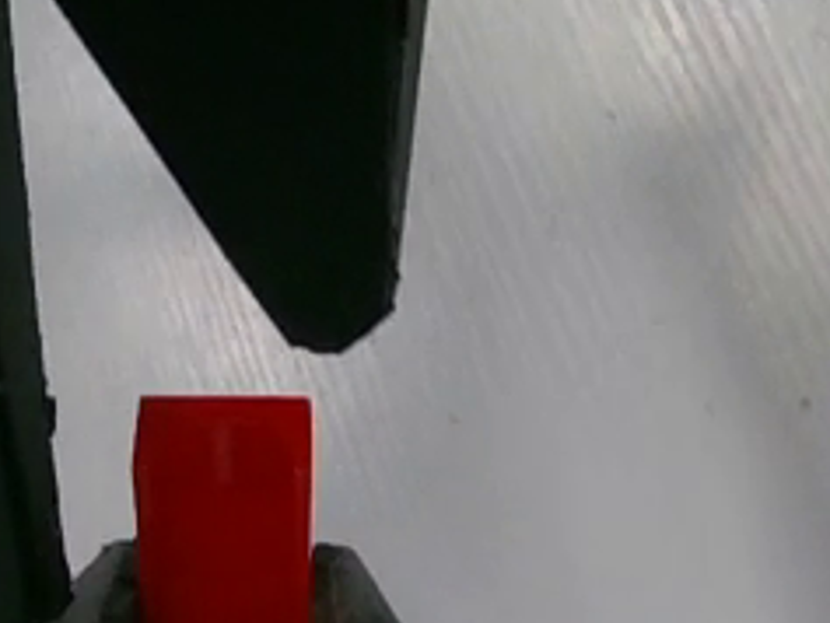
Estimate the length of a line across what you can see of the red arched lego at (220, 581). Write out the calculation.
Physical span: about 1.6 cm
Endpoints: (138, 581), (309, 581)
Span in the image = 309 - 138 = 171 px
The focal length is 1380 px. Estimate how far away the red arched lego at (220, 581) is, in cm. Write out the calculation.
Depth = focal length * physical span / span in the image = 1380 * 1.6 / 171 = 12.9 cm
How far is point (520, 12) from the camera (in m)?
0.360
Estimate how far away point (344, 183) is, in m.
0.151
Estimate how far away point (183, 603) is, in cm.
12.4
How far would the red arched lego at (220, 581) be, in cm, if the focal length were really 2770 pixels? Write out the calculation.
Depth = focal length * physical span / span in the image = 2770 * 1.6 / 171 = 25.9 cm
